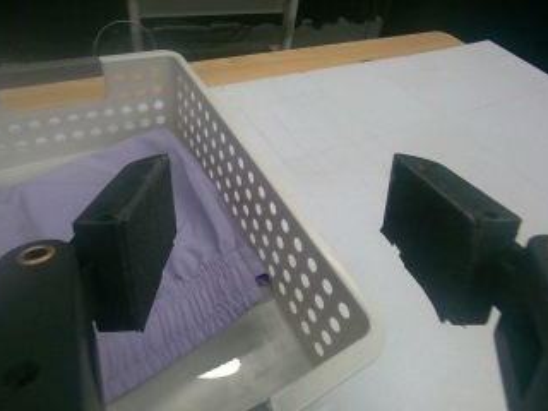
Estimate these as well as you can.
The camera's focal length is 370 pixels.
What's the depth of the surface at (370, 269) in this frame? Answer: 29.6 cm
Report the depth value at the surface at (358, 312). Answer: 17.6 cm
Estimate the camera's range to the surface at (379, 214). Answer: 33.9 cm
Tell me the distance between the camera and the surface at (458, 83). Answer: 55.4 cm
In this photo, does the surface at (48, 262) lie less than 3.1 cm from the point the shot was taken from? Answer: nope
